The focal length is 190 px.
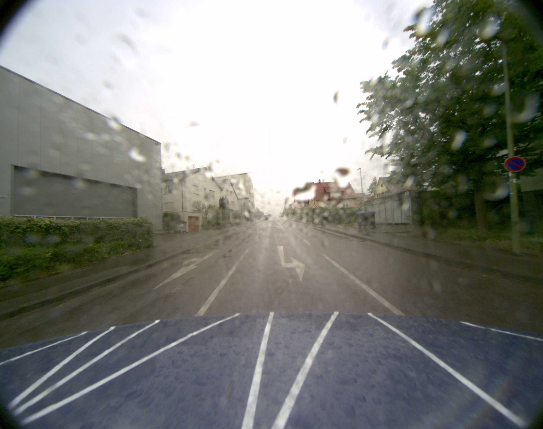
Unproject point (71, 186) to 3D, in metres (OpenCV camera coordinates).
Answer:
(-15.69, -2.36, 14.88)

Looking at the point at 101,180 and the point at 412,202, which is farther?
the point at 101,180

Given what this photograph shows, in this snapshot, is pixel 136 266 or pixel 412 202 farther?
pixel 412 202

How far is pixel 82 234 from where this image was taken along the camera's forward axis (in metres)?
7.26

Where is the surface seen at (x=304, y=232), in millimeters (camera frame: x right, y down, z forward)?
(2713, 1390, 16392)

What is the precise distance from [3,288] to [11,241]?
1.88 meters

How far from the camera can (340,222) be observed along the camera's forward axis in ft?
85.2

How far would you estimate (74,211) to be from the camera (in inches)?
589

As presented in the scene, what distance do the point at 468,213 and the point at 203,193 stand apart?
32.1 metres

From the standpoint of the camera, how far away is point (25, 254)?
220 inches

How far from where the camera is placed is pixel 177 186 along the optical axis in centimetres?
2951

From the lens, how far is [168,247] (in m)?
10.9

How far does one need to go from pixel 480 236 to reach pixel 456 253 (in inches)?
89.4

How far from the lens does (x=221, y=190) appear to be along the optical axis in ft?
129

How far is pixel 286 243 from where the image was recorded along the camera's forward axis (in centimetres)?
1079

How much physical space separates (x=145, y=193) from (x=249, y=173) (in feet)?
149

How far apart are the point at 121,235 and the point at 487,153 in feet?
46.8

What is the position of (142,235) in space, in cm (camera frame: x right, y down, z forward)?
(-645, 94, 948)

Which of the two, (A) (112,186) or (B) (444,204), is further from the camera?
(A) (112,186)

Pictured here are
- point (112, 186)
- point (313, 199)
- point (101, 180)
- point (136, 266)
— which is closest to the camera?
point (136, 266)

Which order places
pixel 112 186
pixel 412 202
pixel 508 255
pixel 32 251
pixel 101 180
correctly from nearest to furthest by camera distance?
pixel 508 255
pixel 32 251
pixel 412 202
pixel 101 180
pixel 112 186

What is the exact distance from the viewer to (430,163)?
26.0ft

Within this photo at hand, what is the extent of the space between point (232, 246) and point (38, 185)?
1453 cm
